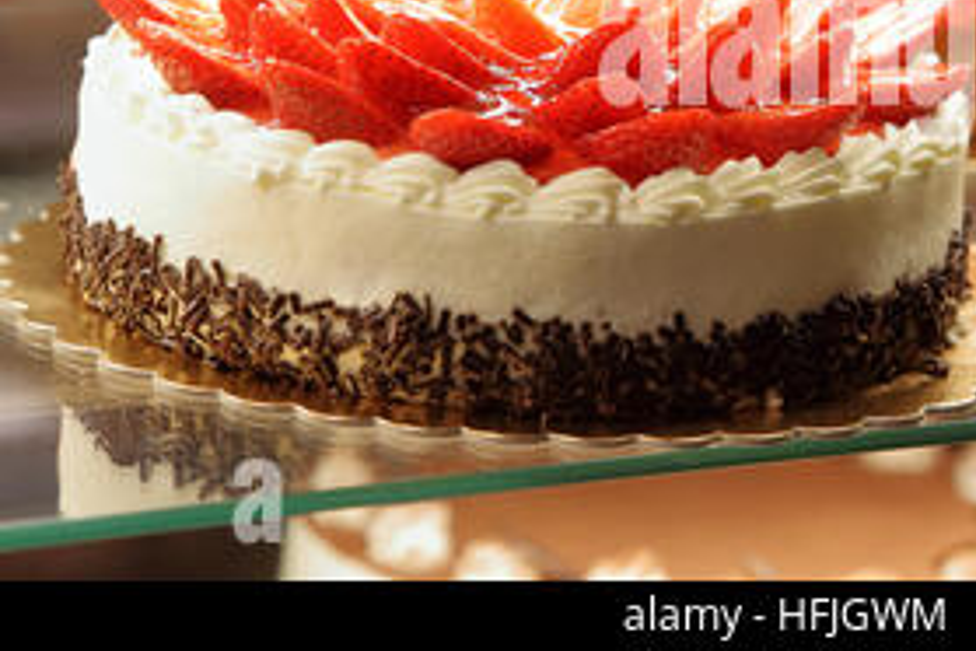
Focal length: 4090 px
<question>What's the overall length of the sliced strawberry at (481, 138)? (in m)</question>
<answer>0.039 m</answer>
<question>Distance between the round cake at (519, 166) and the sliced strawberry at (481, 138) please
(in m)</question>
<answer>0.015 m</answer>
